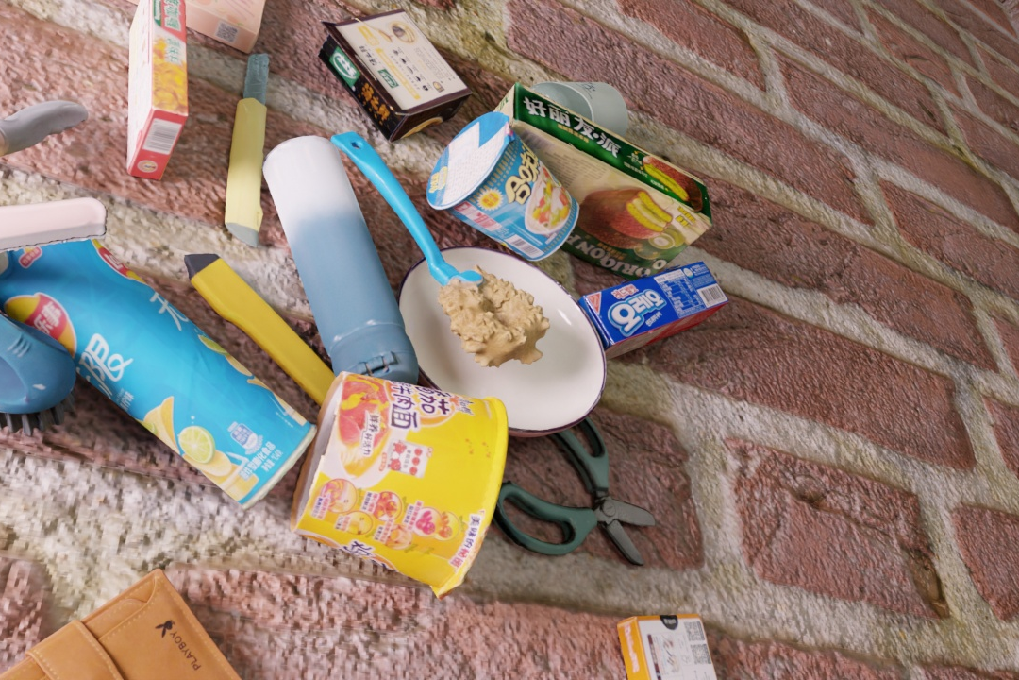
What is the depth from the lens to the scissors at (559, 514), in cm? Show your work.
Edges: (493, 520), (655, 520)
Real span across the line of sight ≈ 13.7 cm
Apparent span = 655 - 493 = 162 px
Focal length ≈ 870 px
Distance from the camera = focal length * real span / apparent span = 870 * 13.7 / 162 = 73.6 cm
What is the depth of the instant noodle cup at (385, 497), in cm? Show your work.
Edges: (498, 399), (436, 596)
Real span across the line of sight ≈ 13.7 cm
Apparent span = sqrt((498 - 436)^2 + (596 - 399)^2) = 207 px
Distance from the camera = focal length * real span / apparent span = 870 * 13.7 / 207 = 57.6 cm
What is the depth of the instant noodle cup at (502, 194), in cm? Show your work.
Edges: (445, 148), (577, 220)
Real span across the line of sight ≈ 13.1 cm
Apparent span = sqrt((577 - 445)^2 + (220 - 148)^2) = 150 px
Distance from the camera = focal length * real span / apparent span = 870 * 13.1 / 150 = 76.0 cm
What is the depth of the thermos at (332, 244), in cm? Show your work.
Edges: (294, 137), (379, 377)
Real span across the line of sight ≈ 19.5 cm
Apparent span = sqrt((379 - 294)^2 + (377 - 137)^2) = 255 px
Distance from the camera = focal length * real span / apparent span = 870 * 19.5 / 255 = 66.5 cm
